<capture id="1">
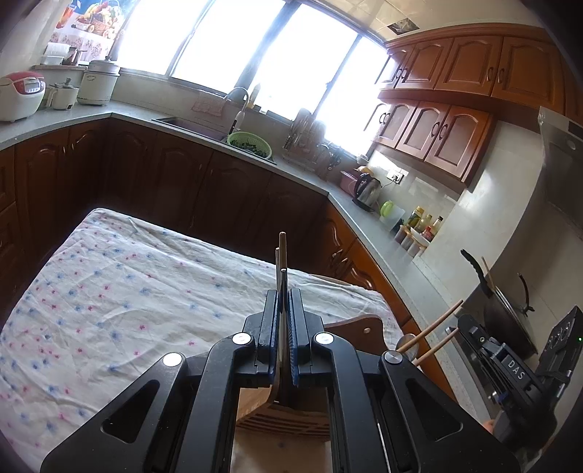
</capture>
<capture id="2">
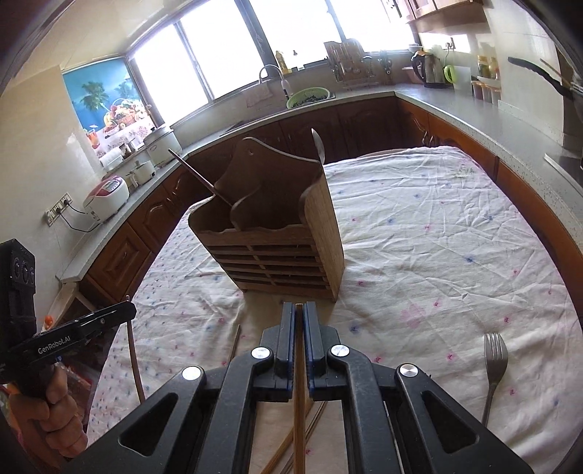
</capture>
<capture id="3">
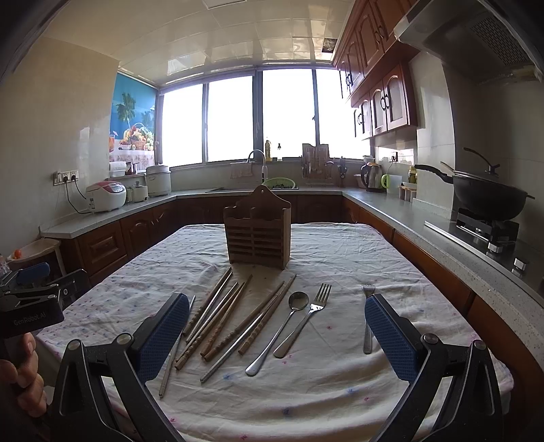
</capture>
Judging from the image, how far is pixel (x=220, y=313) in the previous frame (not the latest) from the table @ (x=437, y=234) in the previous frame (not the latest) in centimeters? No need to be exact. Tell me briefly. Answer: Approximately 33 cm.
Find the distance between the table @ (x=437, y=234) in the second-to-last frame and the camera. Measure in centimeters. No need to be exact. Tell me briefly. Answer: Estimated at 27 cm.
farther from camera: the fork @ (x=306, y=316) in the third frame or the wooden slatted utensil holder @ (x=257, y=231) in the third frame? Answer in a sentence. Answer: The wooden slatted utensil holder is further.
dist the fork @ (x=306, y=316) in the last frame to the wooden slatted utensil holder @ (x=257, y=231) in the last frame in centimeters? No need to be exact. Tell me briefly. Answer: Looks like 23 cm.
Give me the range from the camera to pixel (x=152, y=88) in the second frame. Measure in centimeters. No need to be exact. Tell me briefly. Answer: 154 cm, roughly.
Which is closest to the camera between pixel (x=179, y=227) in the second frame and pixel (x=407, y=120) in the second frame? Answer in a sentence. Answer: That's pixel (x=179, y=227) in the second frame.
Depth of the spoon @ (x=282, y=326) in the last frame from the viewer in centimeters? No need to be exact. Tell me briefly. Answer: Maybe 29 cm.
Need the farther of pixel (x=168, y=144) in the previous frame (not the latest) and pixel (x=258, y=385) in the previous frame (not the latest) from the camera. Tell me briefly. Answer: pixel (x=168, y=144) in the previous frame (not the latest)
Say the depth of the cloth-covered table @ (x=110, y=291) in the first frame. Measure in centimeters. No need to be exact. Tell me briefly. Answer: Depth: 25 cm.
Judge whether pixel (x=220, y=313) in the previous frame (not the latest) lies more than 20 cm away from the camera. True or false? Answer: true
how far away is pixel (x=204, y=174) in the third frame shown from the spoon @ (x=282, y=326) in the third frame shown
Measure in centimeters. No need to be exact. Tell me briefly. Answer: Just about 223 cm.
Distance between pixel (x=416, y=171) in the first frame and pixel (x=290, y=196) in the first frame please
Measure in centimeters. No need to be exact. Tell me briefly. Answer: approx 95 cm
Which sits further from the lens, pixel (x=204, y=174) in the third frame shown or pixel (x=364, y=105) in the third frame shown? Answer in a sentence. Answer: Pixel (x=204, y=174) in the third frame shown is more distant.
